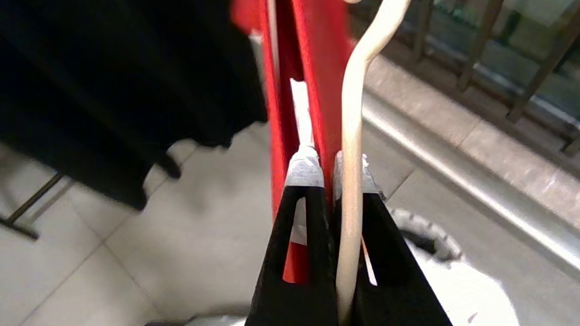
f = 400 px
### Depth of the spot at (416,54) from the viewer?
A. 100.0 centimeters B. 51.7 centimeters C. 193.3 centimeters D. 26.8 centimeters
A

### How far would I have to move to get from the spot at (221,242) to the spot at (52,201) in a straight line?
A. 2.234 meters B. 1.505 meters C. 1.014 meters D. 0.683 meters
D

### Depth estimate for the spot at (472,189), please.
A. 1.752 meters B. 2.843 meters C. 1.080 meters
C

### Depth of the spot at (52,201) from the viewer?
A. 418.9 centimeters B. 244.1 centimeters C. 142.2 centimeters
C

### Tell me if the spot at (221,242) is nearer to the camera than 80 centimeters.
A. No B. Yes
A

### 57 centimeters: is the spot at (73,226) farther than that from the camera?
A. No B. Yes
B

